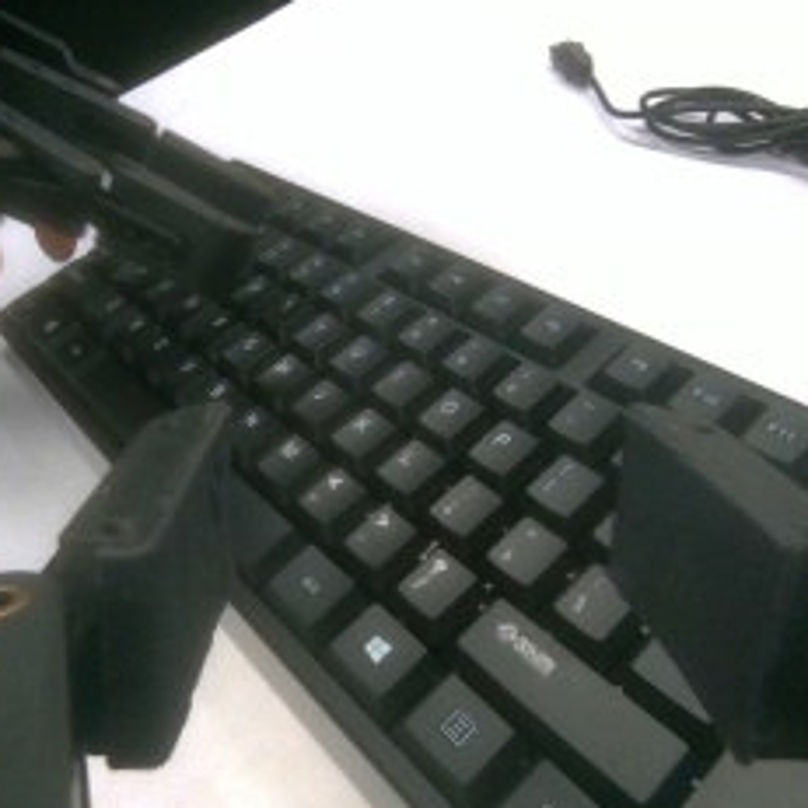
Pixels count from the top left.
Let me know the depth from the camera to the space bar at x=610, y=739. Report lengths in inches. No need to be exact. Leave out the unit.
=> 5
